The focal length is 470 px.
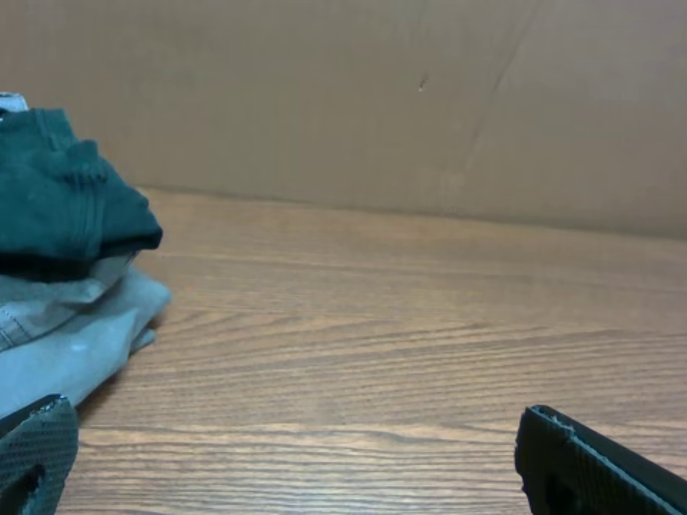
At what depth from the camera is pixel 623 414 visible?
1.295 ft

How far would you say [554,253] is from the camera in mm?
660

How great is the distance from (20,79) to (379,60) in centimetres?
40.0

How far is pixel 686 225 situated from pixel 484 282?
1.651 ft

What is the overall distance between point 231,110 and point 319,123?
0.11 metres

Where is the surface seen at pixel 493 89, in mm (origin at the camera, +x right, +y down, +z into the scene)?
(186, -211, 601)

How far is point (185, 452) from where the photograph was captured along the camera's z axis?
0.27 meters

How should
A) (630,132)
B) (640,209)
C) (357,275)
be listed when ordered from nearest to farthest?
(357,275) < (630,132) < (640,209)

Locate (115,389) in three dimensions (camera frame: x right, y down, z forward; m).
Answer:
(-0.151, 0.088, 0.294)

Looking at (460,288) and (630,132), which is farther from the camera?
(630,132)

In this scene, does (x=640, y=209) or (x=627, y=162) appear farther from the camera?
(x=640, y=209)

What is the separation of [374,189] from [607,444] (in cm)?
58.3

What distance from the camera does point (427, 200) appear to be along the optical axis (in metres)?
0.68

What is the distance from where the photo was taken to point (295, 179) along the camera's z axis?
0.61 metres

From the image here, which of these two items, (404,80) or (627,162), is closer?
(404,80)

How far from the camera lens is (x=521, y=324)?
19.00 inches

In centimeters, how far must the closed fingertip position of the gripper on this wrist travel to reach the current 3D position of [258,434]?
21.9

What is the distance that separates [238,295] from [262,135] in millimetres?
238

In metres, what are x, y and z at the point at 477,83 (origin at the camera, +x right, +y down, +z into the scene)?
(0.164, -0.215, 0.591)

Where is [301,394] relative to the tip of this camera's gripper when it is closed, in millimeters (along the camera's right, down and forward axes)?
(-21, 64, 237)

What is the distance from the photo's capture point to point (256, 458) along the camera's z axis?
0.28 metres

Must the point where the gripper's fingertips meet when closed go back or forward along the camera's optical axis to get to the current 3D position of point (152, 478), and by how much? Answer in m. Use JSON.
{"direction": "forward", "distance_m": 0.155}

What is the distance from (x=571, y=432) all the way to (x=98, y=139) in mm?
577

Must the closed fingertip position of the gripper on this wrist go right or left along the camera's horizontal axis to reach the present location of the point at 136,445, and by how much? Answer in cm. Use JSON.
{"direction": "left", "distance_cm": 11.3}

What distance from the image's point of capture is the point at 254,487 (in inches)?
10.26

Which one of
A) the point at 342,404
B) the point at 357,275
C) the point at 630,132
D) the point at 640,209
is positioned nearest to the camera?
the point at 342,404

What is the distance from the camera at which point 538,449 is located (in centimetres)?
9.2
